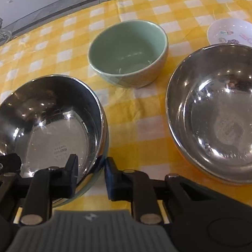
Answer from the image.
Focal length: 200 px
- camera to point x=178, y=8 longer than camera to the small white plate at pixel x=238, y=36? Yes or no?
- yes
- camera to the green bowl at pixel x=128, y=52 distance pls
- 258 millimeters
- camera to point x=138, y=109 distance pls
- 242 millimeters
- In terms of distance from the camera, by what margin does point x=164, y=171 exceed point x=0, y=201?
- 142 millimeters
- Next, the distance between point x=178, y=8 and the small white plate at pixel x=238, y=36.
- 123 millimeters
